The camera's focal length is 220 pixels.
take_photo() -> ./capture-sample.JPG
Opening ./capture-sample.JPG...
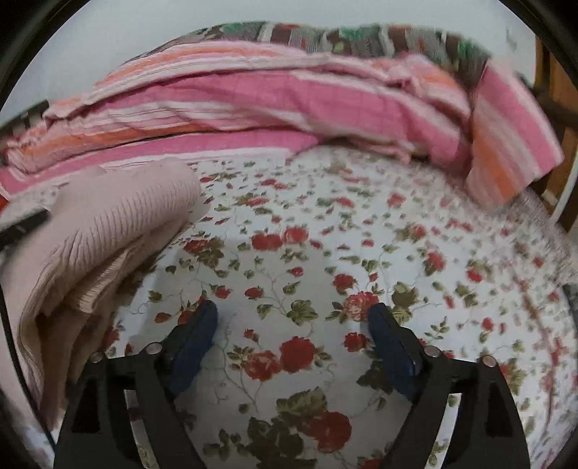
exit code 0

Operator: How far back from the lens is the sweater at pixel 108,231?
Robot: The sweater at pixel 108,231 sits about 8.6 centimeters away.
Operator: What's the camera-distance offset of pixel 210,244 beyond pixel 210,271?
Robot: It's 2.1 centimeters deeper.
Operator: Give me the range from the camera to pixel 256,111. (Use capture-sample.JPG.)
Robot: I'd say 30.5 centimeters.
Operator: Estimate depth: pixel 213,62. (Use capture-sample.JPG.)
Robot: Depth: 26.0 centimeters.
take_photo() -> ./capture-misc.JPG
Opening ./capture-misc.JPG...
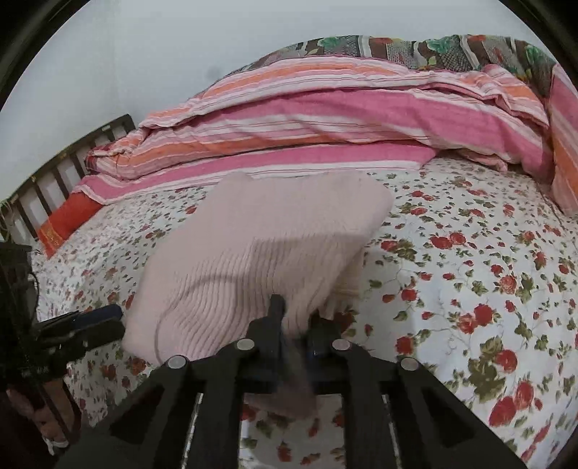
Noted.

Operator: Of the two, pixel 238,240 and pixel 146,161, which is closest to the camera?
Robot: Should be pixel 238,240.
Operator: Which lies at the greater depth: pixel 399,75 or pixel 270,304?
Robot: Pixel 399,75 is further away.
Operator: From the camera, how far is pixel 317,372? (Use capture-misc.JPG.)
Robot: 6.8 centimeters from the camera.
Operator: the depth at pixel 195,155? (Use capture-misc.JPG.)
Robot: It's 51.0 centimeters away.
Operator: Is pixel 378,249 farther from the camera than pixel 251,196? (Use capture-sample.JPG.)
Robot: no
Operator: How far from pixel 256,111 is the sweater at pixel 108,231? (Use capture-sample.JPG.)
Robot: Looks like 30.4 centimeters.
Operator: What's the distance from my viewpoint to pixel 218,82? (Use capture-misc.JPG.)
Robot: 44.4 centimeters from the camera.
